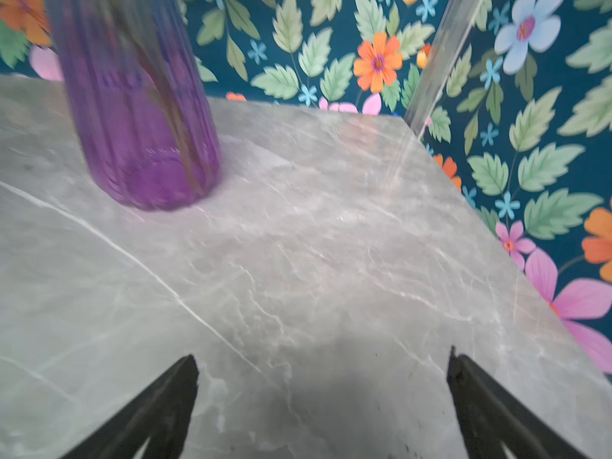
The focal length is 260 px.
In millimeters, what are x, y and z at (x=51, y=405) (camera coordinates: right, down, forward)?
(-135, 87, 150)

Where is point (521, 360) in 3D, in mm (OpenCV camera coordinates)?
(172, 98, 196)

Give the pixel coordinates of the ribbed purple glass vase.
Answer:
[145,119]

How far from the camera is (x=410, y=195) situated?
1.075ft

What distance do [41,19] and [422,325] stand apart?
56.7 cm

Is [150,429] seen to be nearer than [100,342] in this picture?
Yes

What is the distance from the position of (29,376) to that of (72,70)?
0.172 meters

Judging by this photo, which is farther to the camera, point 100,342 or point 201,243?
point 201,243

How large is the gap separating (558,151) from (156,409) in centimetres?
40.0

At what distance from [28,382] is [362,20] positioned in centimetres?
51.5

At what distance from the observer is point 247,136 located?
0.366 meters

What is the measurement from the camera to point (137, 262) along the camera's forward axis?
0.696ft

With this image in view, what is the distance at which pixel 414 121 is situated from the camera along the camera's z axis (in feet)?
1.616

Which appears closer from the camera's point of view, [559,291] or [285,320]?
[285,320]

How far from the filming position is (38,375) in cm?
15.8

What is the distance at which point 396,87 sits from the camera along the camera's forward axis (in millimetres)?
468

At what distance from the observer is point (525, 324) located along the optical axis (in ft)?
0.718

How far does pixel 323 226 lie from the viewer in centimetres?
26.6
